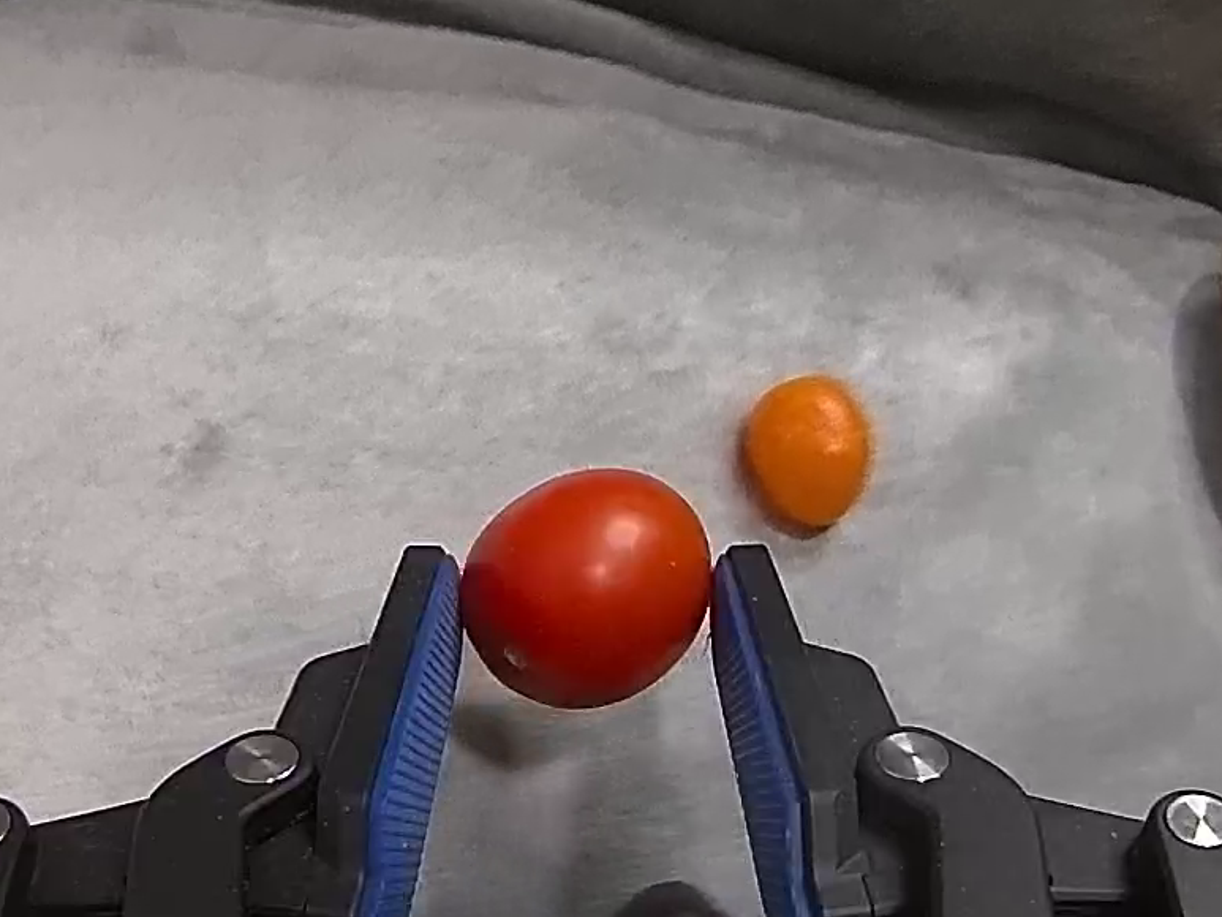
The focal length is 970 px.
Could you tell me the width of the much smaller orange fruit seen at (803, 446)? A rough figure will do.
25 mm
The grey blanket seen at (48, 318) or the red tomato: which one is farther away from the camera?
the grey blanket
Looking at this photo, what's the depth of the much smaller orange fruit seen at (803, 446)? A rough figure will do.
175 mm
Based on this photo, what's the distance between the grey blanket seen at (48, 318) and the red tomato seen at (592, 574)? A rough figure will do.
117 mm
